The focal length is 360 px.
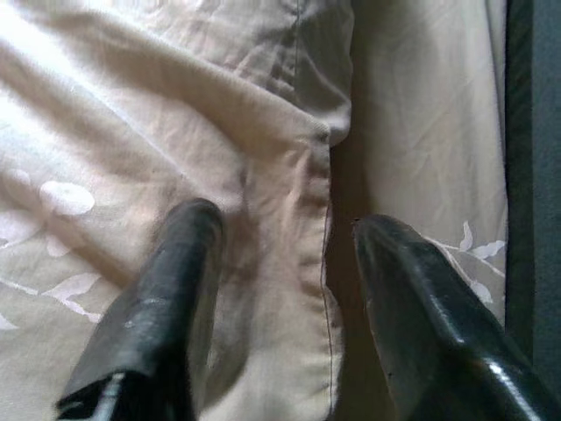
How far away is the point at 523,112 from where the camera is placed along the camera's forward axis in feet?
0.894

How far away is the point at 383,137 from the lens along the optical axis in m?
0.297

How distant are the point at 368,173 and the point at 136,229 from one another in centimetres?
20.3

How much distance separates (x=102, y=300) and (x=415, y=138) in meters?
0.266

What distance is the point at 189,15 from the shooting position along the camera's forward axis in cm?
17.5

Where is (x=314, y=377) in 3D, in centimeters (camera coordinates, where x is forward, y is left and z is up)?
(14.4, -1.5, -6.9)

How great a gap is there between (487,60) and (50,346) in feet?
1.262

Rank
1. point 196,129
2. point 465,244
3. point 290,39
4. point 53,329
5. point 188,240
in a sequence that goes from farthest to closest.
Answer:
1. point 465,244
2. point 290,39
3. point 196,129
4. point 53,329
5. point 188,240

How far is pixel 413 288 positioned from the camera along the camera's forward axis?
0.066 m

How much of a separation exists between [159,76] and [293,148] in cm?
7.1

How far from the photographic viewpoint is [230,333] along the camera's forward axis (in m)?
0.142

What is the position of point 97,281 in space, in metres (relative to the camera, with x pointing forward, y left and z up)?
(0.132, 0.069, -0.027)

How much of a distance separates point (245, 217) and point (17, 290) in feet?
0.304

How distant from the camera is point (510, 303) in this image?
25.0 centimetres

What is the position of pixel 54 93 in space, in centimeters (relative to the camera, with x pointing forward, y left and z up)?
(15.9, 10.3, 5.4)

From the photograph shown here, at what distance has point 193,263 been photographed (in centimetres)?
6.6

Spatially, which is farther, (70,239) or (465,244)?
(465,244)

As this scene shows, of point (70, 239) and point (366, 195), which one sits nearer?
point (70, 239)

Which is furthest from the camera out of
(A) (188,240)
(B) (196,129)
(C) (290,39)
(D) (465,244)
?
(D) (465,244)

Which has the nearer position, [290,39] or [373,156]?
[290,39]

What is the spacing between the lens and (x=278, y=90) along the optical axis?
0.188 metres

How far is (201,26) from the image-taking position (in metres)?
0.175

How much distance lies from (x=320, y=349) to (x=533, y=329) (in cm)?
16.2
